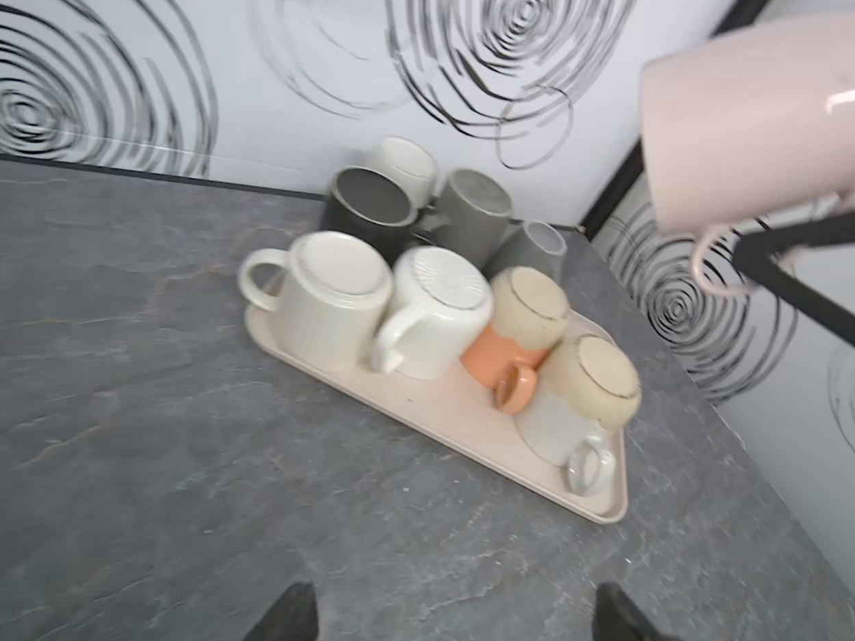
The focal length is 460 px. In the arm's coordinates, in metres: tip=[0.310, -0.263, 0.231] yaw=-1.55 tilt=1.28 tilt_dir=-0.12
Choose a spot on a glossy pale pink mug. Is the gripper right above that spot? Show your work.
Glossy pale pink mug: at (788, 117)
Spot straight below the gripper: below the image
Gap right in the image: about 0.111 m
Gap up in the image: about 0.159 m
Image right, in the arm's axes = (cos(yaw), sin(yaw)) = (cos(-1.55), sin(-1.55)) = (0.021, -1.000)
Image up, in the arm's axes = (-sin(yaw), cos(yaw)) = (1.000, 0.021)
Move = gap right * image right + gap up * image up = 0.111 * (0.021, -1.000) + 0.159 * (1.000, 0.021) = (0.161, -0.108) m
New position = tip + move = (0.310, -0.263) + (0.161, -0.108) = (0.471, -0.371) m
Length of the move = sqrt(0.161^2 + (-0.108)^2) = 0.194 m
Lined up (within 0.02 m)? 0.194 >= 0.02, so no
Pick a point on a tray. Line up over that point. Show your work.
Tray: at (443, 432)
Spot straight below the gripper: below the image
Gap right in the image: about 0.096 m
Gap up in the image: about 0.203 m
Image right, in the arm's axes = (cos(yaw), sin(yaw)) = (cos(-1.55), sin(-1.55)) = (0.021, -1.000)
Image up, in the arm's axes = (-sin(yaw), cos(yaw)) = (1.000, 0.021)
Move = gap right * image right + gap up * image up = 0.096 * (0.021, -1.000) + 0.203 * (1.000, 0.021) = (0.205, -0.092) m
New position = tip + move = (0.310, -0.263) + (0.205, -0.092) = (0.515, -0.355) m
Length of the move = sqrt(0.205^2 + (-0.092)^2) = 0.225 m
Already lined up (within 0.02 m)? 0.225 >= 0.02, so no
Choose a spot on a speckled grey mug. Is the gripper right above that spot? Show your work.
Speckled grey mug: at (597, 379)
Spot straight below the gripper: below the image
Gap right in the image: about 0.197 m
Gap up in the image: about 0.221 m
Image right, in the arm's axes = (cos(yaw), sin(yaw)) = (cos(-1.55), sin(-1.55)) = (0.021, -1.000)
Image up, in the arm's axes = (-sin(yaw), cos(yaw)) = (1.000, 0.021)
Move = gap right * image right + gap up * image up = 0.197 * (0.021, -1.000) + 0.221 * (1.000, 0.021) = (0.225, -0.192) m
New position = tip + move = (0.310, -0.263) + (0.225, -0.192) = (0.535, -0.455) m
Length of the move = sqrt(0.225^2 + (-0.192)^2) = 0.296 m
Lined up (within 0.02 m)? 0.296 >= 0.02, so no
